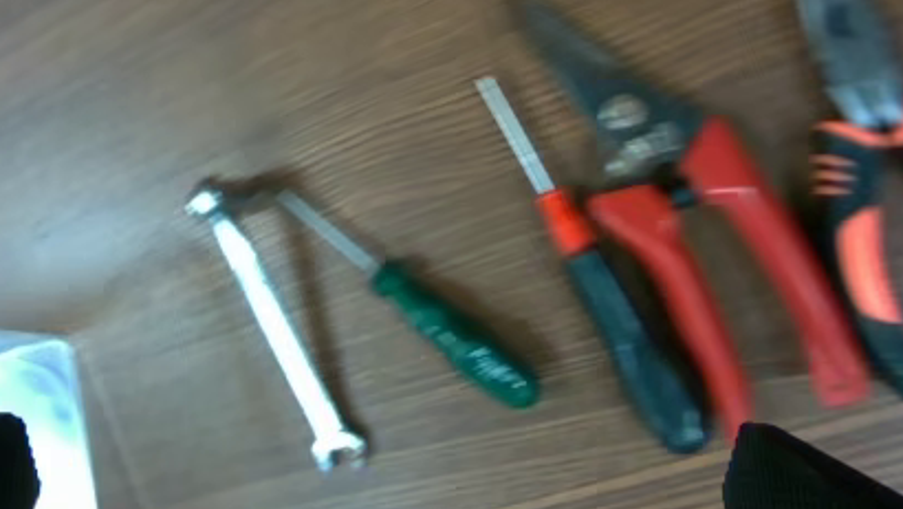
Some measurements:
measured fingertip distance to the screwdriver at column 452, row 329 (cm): 16.8
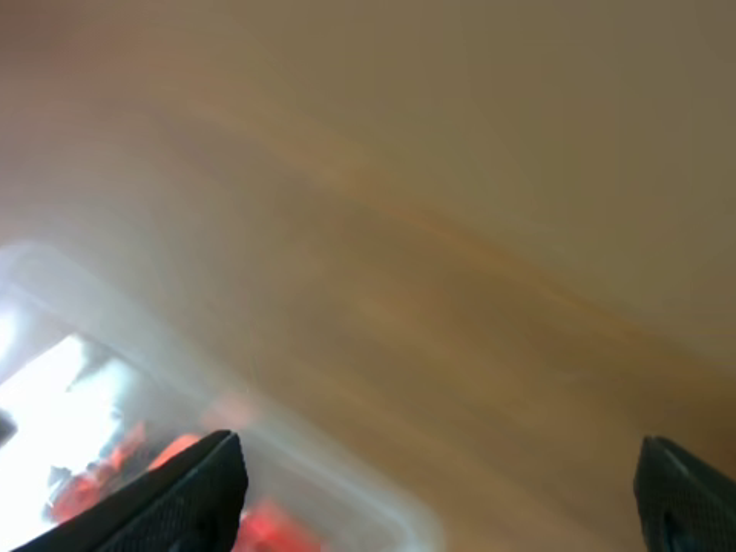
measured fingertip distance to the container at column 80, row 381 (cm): 38.7
